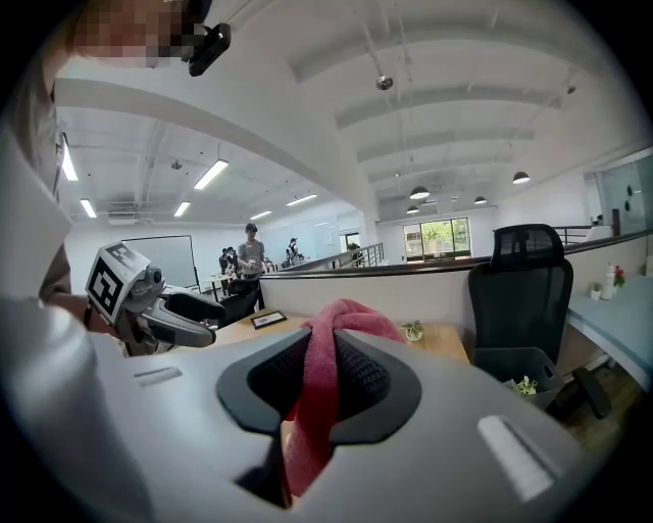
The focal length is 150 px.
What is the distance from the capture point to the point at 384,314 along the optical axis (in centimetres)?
70.9

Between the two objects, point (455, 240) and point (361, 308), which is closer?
point (361, 308)

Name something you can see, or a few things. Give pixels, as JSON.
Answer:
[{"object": "cloth", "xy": [318, 398]}]

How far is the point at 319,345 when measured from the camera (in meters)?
0.094

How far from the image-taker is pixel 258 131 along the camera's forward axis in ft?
3.413

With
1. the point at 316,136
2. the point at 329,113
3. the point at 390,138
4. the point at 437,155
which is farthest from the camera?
the point at 437,155

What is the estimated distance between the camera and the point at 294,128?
4.903ft

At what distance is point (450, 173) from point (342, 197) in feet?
15.198

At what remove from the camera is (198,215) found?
4.551 m

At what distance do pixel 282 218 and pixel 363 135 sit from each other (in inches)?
170.54

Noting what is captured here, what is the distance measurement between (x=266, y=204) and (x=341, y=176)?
14.532 ft

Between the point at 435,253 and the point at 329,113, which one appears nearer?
the point at 329,113

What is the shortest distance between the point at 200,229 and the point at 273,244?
2.938 metres

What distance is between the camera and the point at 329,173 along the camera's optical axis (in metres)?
2.234

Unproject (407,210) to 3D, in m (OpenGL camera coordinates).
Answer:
(3.232, 1.726, -5.455)

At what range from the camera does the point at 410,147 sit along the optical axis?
3198 mm

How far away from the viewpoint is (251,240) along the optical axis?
235.7 centimetres

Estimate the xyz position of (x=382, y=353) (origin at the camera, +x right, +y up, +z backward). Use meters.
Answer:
(0.029, -0.051, -0.068)
